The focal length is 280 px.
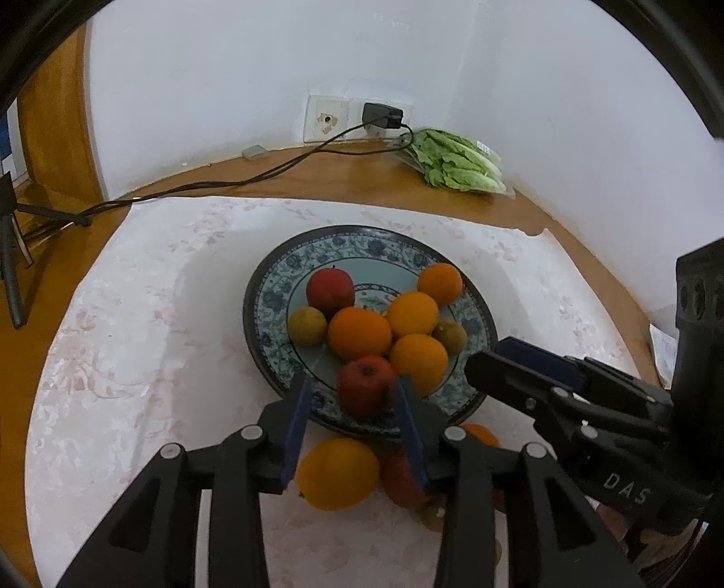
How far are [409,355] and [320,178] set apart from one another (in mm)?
281

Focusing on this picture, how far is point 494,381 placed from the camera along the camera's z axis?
0.360ft

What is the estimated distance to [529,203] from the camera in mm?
487

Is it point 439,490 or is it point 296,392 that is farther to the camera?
point 296,392

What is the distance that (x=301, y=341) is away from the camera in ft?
0.51

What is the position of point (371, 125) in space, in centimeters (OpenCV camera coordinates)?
(4.0, -35.8, 45.7)

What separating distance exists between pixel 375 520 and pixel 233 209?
0.29 meters

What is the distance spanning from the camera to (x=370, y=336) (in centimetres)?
14.8

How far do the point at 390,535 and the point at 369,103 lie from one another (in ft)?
1.88

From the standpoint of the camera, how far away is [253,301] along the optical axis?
6.42 inches

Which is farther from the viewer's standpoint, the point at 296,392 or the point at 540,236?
the point at 540,236

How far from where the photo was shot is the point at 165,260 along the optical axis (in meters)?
0.19

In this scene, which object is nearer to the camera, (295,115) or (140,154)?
(140,154)

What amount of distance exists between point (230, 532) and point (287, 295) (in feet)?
0.51

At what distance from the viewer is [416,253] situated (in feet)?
0.76

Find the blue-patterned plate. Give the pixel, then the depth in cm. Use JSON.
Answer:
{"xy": [272, 299], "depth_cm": 17.5}

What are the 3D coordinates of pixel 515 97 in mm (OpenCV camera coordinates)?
(374, -483, 408)

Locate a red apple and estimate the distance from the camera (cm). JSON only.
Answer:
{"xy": [367, 385], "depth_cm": 12.8}

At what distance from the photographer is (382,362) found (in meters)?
0.14
